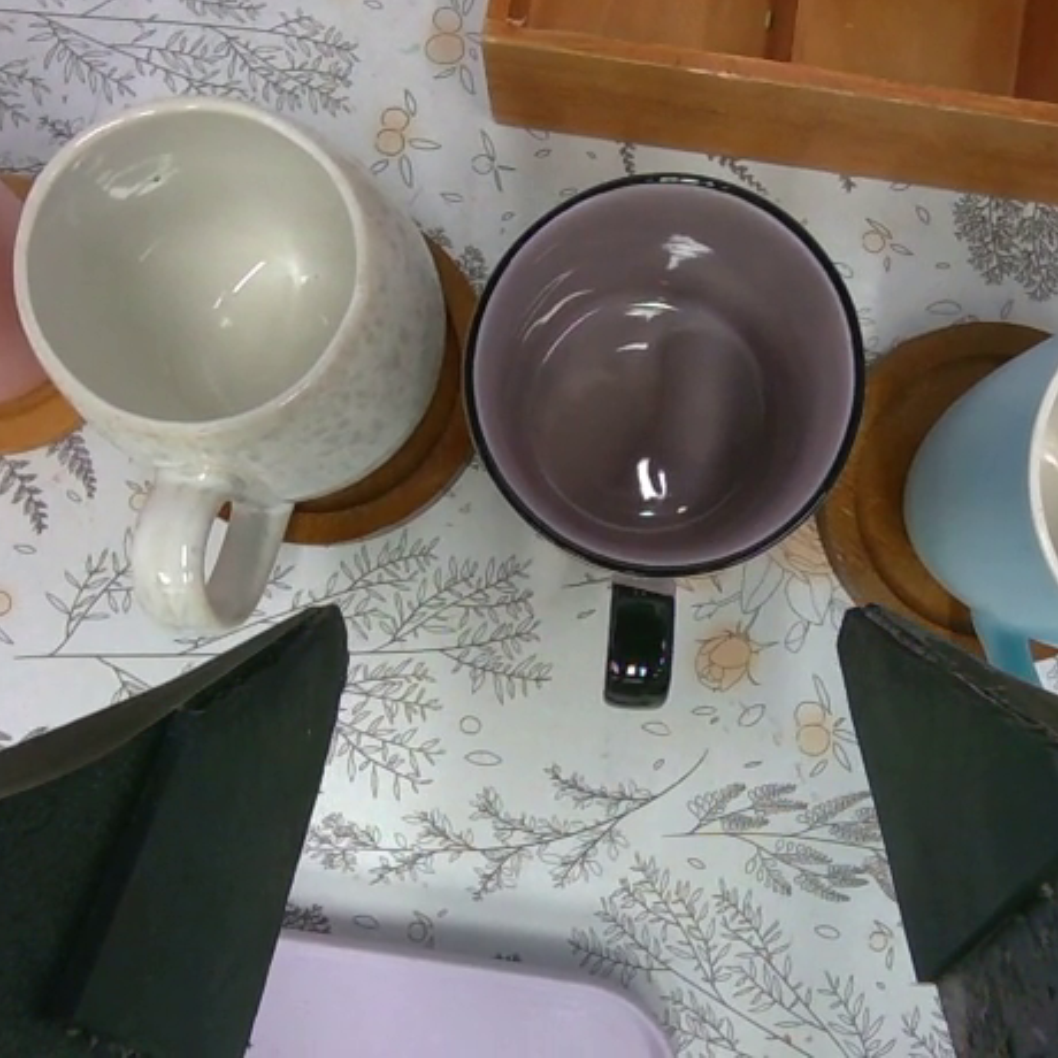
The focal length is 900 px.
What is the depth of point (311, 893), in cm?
28.2
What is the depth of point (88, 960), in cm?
7.5
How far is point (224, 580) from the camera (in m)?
0.242
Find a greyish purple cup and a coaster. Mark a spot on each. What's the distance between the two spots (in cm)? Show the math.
Greyish purple cup: pixel (668, 357), depth ≈ 27.9 cm
Coaster: pixel (934, 369), depth ≈ 28.4 cm
Gap across the image ≈ 8.5 cm
Depth gap = 28.4 - 27.9 = 0.5 cm
Distance = sqrt(gap across the image^2 + depth gap^2) = sqrt(8.5^2 + 0.5^2) = 8.5 cm
